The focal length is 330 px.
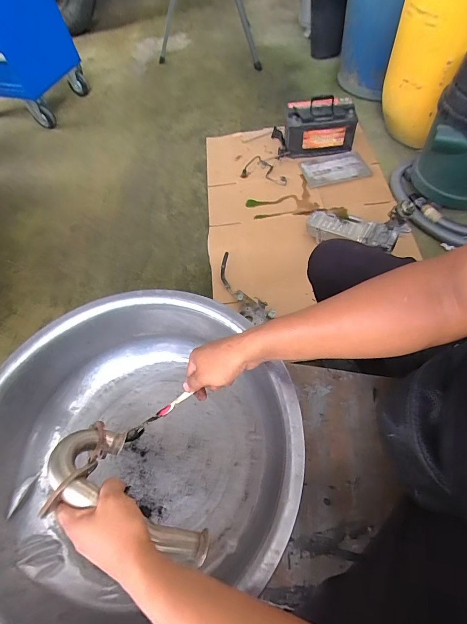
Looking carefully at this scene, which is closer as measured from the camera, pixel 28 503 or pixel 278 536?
pixel 278 536

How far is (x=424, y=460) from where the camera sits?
1.234ft

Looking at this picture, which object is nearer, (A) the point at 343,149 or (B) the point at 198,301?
(B) the point at 198,301

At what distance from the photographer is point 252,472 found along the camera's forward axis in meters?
0.547

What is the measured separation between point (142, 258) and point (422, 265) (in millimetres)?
1170

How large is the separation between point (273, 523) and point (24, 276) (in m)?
1.353

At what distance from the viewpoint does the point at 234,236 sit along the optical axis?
133.4 centimetres

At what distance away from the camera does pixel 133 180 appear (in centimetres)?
162.7

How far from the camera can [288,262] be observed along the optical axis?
1206 millimetres

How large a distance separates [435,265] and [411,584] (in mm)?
347

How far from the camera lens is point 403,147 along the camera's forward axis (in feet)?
5.292

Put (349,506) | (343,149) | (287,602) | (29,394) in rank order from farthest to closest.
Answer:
(343,149) > (29,394) > (349,506) > (287,602)

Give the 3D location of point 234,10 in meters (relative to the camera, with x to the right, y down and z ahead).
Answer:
(0.009, -1.834, 2.063)

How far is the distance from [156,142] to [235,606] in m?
1.895

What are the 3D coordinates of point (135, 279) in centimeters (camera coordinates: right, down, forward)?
(-37.9, -12.5, 129.7)

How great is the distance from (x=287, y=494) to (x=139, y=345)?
39.6 cm

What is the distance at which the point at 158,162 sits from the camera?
1675 mm

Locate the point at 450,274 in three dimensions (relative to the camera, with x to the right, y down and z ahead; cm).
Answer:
(21.7, -3.7, 31.9)

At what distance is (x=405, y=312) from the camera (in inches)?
13.81

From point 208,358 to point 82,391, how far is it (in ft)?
1.166

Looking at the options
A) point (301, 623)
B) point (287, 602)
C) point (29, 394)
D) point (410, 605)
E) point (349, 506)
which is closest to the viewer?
point (301, 623)

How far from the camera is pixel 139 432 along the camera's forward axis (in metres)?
0.501

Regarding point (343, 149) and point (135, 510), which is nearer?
point (135, 510)
